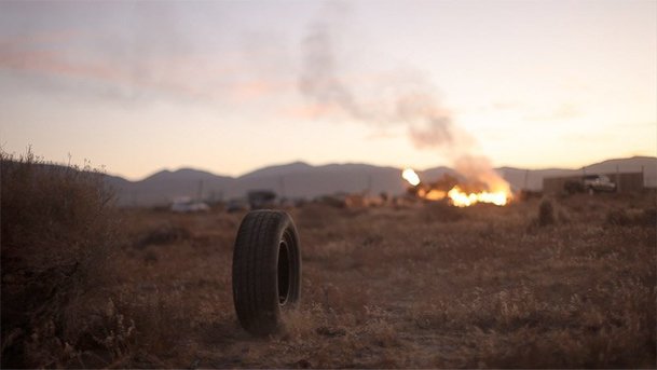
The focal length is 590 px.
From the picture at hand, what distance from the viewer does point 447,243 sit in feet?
51.8

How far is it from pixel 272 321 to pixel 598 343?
12.2ft

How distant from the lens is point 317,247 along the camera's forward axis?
695 inches

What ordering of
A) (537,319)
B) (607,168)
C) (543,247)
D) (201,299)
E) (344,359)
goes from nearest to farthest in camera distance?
(344,359)
(537,319)
(201,299)
(543,247)
(607,168)

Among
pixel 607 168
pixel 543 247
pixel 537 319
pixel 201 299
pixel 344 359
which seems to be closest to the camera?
pixel 344 359

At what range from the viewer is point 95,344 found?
6426 mm

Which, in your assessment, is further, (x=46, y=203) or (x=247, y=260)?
(x=247, y=260)

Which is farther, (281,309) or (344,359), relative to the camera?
(281,309)

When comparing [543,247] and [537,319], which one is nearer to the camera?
[537,319]

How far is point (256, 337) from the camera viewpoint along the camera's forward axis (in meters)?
7.38

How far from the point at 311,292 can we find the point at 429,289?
2161 mm

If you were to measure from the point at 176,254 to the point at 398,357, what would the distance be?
40.5ft

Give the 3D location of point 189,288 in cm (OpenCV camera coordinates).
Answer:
(-272, 202, 1146)

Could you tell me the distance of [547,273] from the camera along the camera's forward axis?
1070cm

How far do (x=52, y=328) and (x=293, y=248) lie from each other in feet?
12.9

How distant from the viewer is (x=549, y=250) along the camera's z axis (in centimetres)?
1266

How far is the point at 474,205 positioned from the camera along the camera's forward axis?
30.6 metres

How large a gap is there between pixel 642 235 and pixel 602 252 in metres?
1.05

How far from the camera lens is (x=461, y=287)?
34.0ft

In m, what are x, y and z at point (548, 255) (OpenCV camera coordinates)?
(4.69, 1.50, 12.51)

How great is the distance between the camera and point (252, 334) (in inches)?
292

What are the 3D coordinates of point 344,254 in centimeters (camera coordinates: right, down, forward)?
(45, 193, 1636)

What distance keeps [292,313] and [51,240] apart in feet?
10.3
